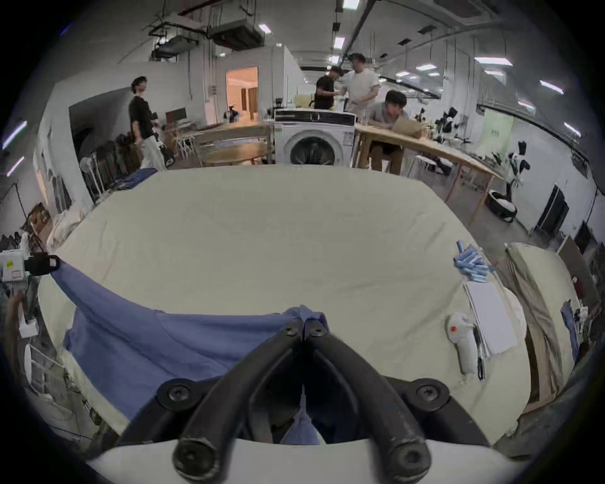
**Compared with the spot at pixel [398, 162], is the spot at pixel [197, 279] closer to the camera?**
Yes.

**hey which is further back, the spot at pixel [358, 282] or the spot at pixel [314, 251]**
The spot at pixel [314, 251] sits farther back.

**Give the depth of the spot at pixel [244, 88] relative to the camera. Round it.**
That's 170 inches.

**How far away does the spot at pixel [325, 162] sit from the point where this was shot? Round it.**
About 52 inches from the camera.

